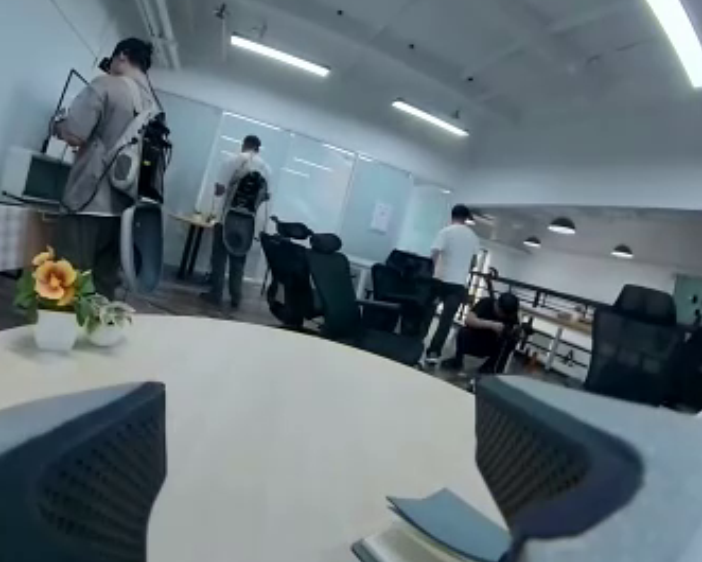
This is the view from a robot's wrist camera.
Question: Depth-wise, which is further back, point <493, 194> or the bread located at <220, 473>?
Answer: Not in view

